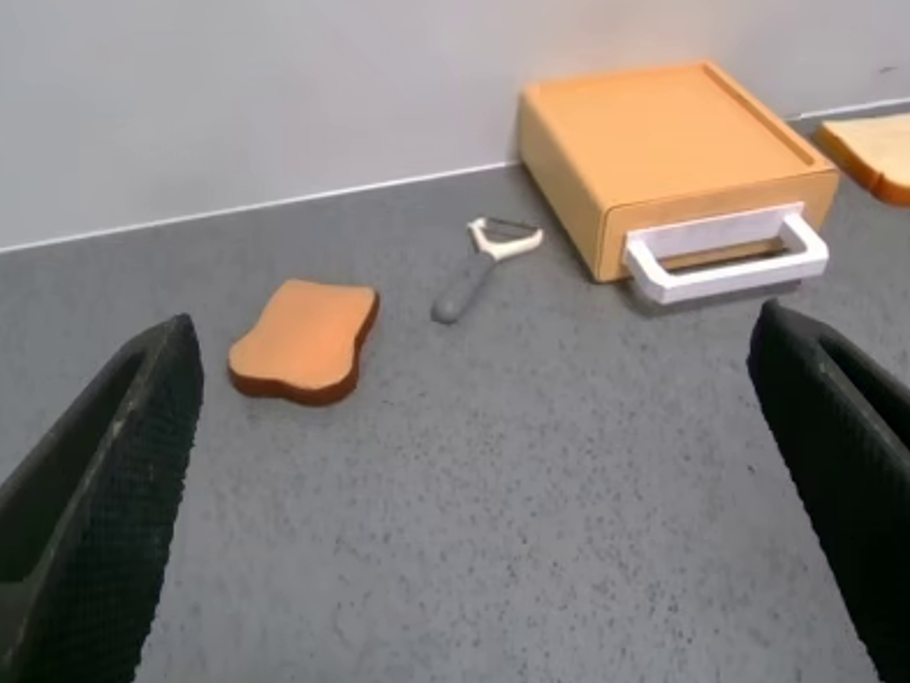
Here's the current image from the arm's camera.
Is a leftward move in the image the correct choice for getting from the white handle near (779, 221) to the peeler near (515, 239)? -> yes
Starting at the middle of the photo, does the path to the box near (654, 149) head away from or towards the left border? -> away from
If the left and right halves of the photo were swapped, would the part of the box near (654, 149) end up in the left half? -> yes
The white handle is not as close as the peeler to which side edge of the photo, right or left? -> left
